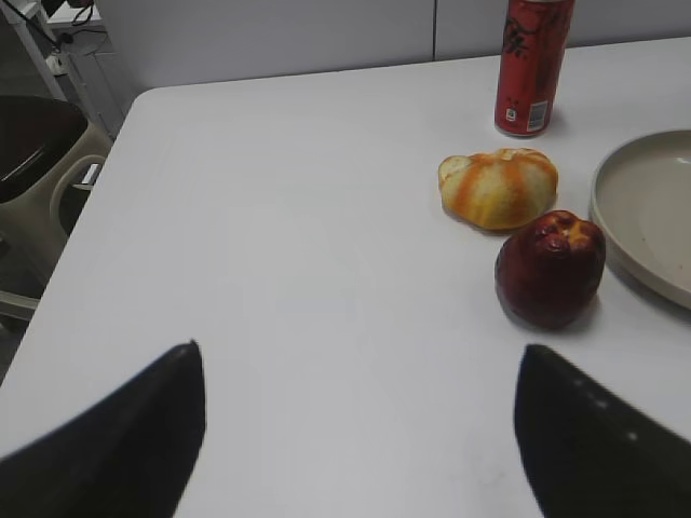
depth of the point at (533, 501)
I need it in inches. 12.1 in
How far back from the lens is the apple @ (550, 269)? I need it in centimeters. 35.0 cm
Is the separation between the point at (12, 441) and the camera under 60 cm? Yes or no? yes
